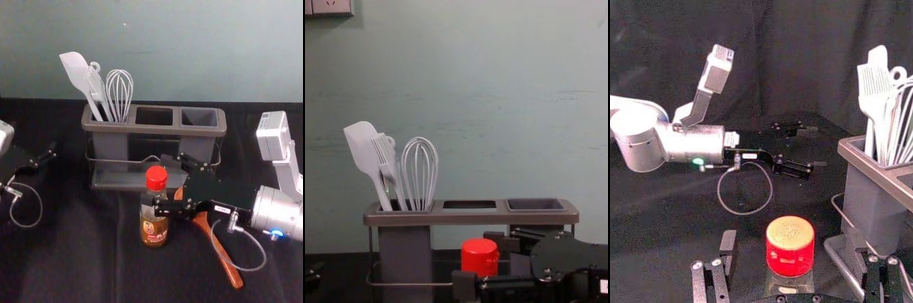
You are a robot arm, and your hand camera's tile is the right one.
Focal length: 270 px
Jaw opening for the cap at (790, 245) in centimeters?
Approx. 2.8 centimeters
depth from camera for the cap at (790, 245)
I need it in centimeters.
Approx. 15.3 centimeters
